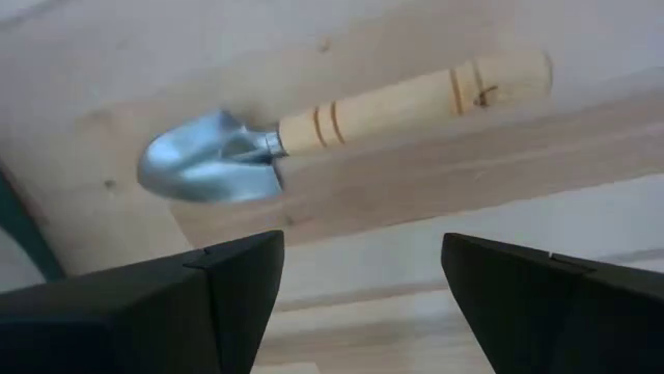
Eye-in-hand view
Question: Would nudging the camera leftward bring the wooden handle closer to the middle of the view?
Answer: no

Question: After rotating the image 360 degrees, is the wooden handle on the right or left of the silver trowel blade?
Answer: right

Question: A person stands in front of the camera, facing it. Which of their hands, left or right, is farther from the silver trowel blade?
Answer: left

